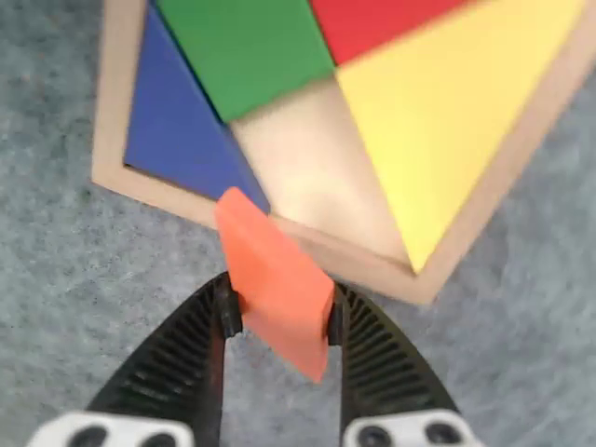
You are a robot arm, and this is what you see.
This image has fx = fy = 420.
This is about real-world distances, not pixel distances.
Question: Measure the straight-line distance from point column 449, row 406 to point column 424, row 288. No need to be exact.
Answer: I'd say 7 centimetres.

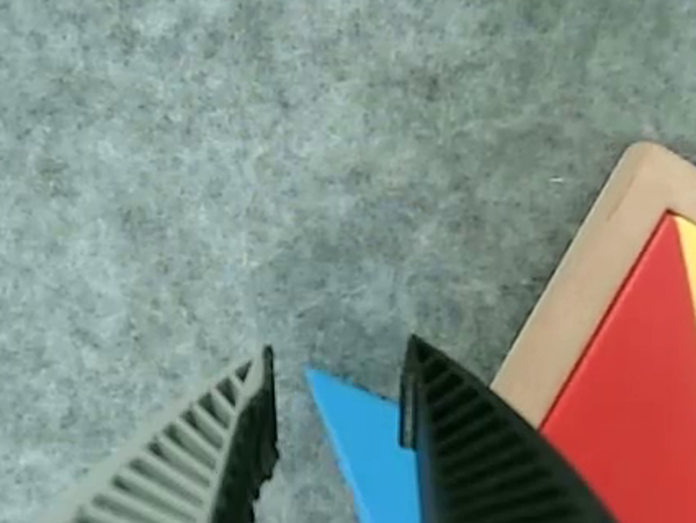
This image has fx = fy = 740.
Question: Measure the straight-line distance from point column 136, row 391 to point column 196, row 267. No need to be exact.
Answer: I'd say 3 centimetres.

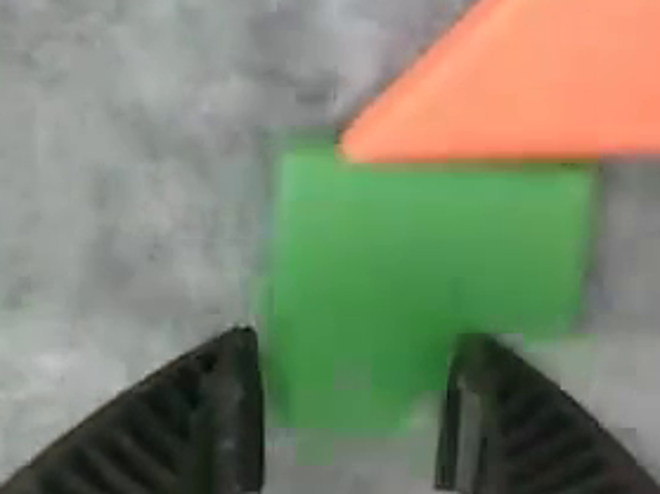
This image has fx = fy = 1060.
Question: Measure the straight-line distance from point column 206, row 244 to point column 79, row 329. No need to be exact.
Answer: I'd say 2 centimetres.

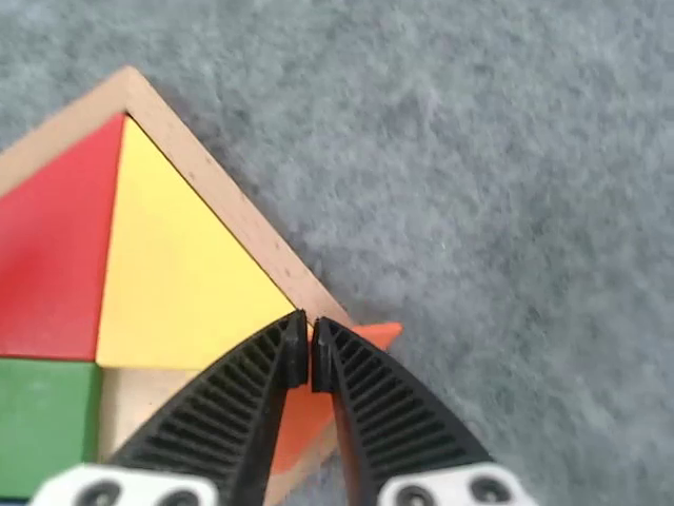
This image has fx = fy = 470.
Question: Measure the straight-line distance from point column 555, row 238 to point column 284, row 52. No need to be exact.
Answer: I'd say 10 centimetres.

